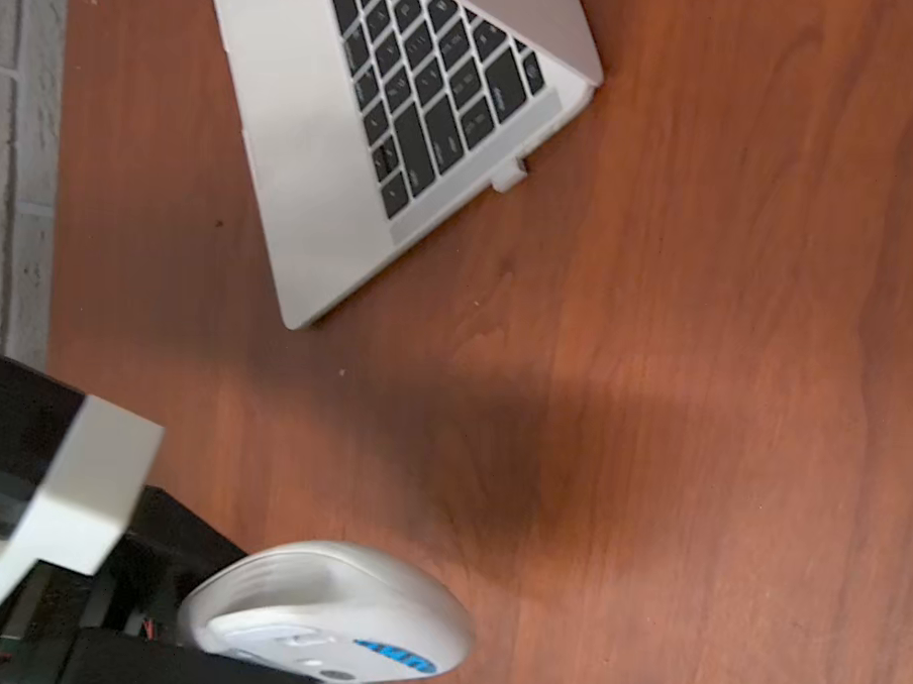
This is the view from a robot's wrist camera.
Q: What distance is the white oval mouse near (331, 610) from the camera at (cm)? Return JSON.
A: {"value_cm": 22}
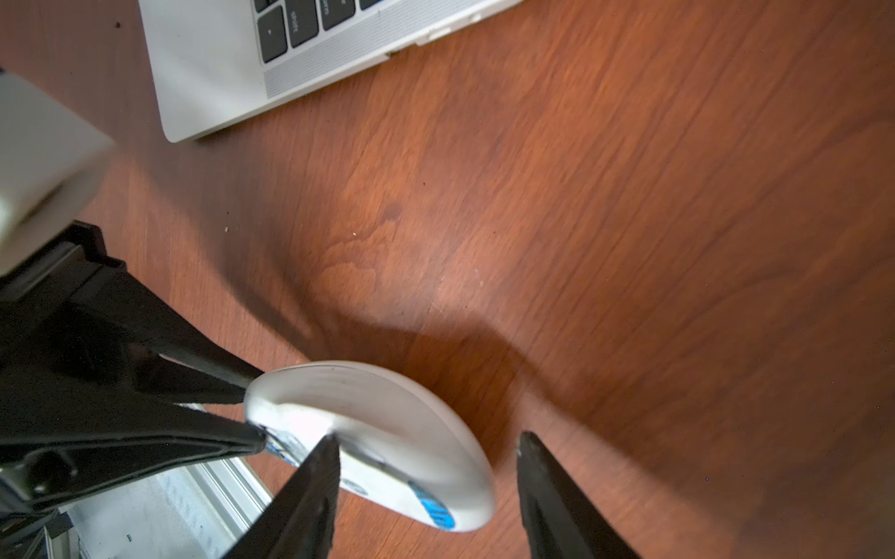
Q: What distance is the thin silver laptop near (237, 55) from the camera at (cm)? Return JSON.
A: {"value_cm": 15}
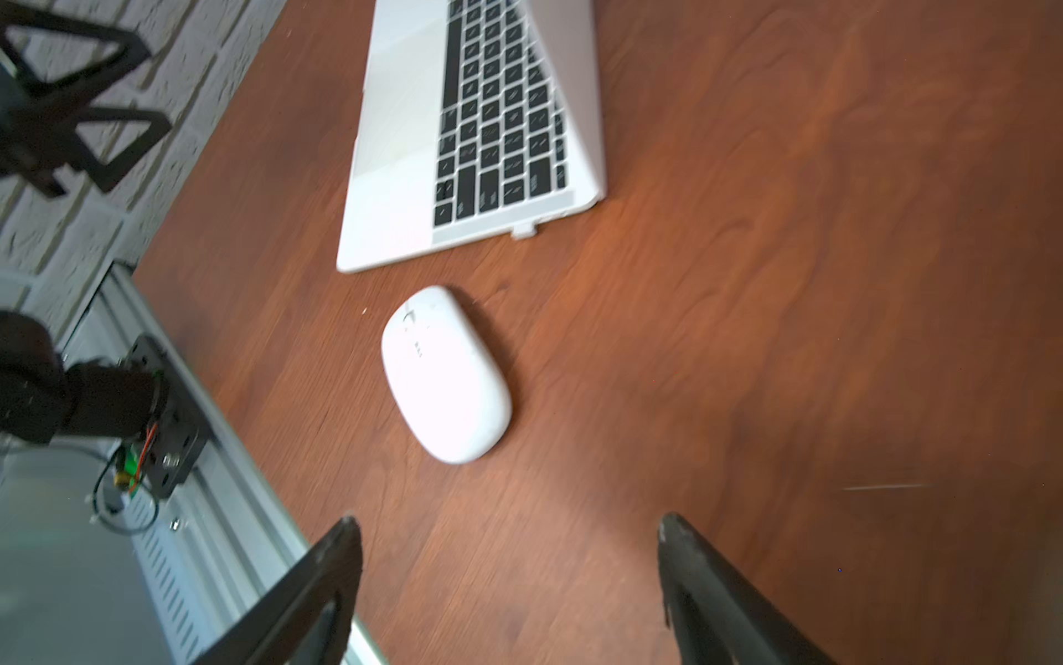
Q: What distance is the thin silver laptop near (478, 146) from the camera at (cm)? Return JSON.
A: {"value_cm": 28}
